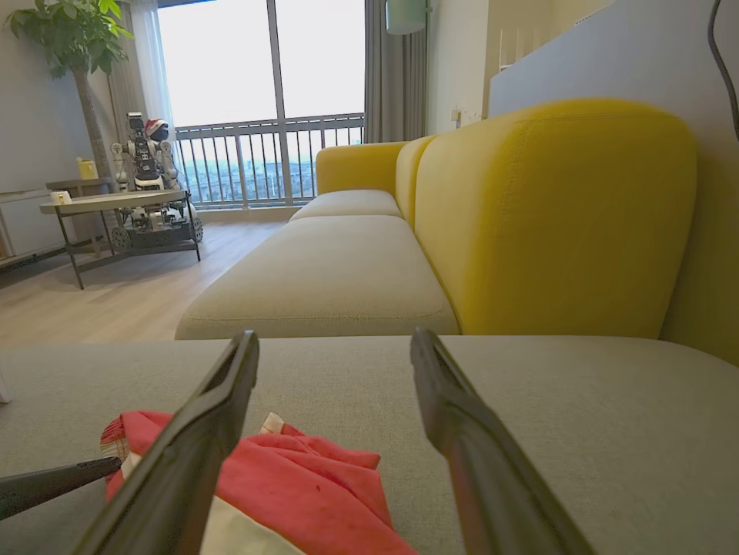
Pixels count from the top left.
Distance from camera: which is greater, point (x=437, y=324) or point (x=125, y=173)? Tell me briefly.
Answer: It would be point (x=125, y=173).
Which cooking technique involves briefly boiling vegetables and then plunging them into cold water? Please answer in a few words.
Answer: Blanching
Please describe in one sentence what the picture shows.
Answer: The picture shows a robot gripper above a sofa in a living room, with a crumpled red and cream cloth below it and a table, a plant, another robot and a large window in the background.
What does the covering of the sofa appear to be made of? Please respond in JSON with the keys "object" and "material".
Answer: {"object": "sofa covering", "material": "fabric"}
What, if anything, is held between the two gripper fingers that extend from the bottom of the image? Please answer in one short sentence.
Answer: The two fingers are open and do not appear to be gripping anything.
